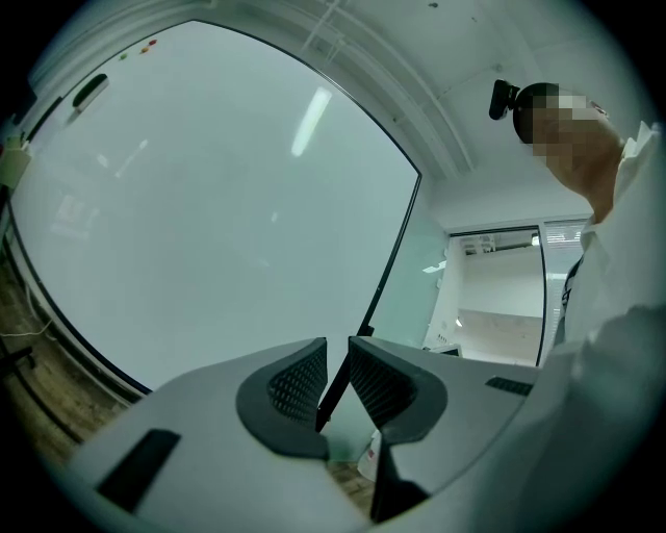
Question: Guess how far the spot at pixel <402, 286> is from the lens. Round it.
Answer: The spot at pixel <402, 286> sits about 43 inches away.

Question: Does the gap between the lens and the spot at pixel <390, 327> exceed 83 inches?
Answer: nope

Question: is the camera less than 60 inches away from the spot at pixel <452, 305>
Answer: nope

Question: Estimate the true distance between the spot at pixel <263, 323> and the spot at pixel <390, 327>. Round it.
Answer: It's about 40 inches.

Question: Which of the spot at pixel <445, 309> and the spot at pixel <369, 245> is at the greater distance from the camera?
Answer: Probably the spot at pixel <445, 309>.

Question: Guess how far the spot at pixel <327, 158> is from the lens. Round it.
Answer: It's about 13 inches away.

